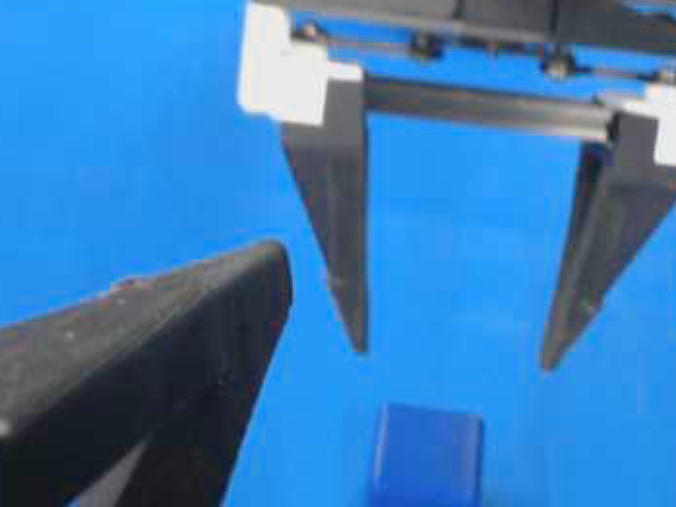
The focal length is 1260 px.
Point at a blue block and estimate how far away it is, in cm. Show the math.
Pixel: (425, 482)
Endpoints: (371, 478), (480, 494)
Span in pixels = sqrt((480 - 371)^2 + (494 - 478)^2) = 110 px
Actual span ≈ 3.7 cm
Depth = focal length * actual span / span in pixels = 1260 * 3.7 / 110 = 42.4 cm
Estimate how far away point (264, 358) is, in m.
0.150
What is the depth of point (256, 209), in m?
0.593
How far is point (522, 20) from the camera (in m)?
0.322
